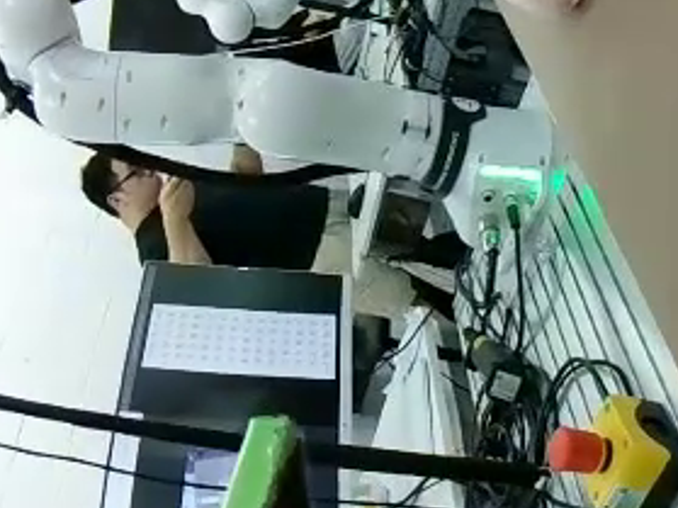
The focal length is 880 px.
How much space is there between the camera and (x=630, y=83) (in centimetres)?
55.8

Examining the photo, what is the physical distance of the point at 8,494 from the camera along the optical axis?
2973 mm

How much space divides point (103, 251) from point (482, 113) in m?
3.492

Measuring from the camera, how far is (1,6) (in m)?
0.976

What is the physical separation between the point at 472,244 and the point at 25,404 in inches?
24.11

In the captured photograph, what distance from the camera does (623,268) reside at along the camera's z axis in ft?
2.746

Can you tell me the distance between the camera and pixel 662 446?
67.0 centimetres

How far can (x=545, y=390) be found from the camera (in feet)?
3.174

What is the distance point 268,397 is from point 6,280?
2932mm

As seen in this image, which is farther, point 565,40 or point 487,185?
point 487,185

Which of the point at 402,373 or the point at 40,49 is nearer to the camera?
the point at 40,49

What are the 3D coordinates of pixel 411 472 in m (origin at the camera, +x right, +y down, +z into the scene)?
(0.066, 0.211, 0.831)

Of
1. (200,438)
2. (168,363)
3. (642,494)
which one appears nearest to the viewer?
(642,494)

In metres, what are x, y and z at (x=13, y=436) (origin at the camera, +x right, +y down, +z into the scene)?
(-1.270, 0.690, 3.197)

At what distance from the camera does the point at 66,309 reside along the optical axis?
3.871m

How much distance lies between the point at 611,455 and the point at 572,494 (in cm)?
19.2

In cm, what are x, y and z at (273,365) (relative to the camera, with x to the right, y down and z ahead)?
(-10.8, 17.8, 140.8)

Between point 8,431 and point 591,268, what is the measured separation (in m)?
2.861

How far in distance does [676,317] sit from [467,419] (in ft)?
2.667

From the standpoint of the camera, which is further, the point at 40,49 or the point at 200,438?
the point at 40,49

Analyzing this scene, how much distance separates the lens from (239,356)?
1.411 meters

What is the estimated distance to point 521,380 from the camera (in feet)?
3.281

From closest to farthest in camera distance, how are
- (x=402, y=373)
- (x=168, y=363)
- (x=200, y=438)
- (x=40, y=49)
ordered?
(x=200, y=438) → (x=40, y=49) → (x=168, y=363) → (x=402, y=373)
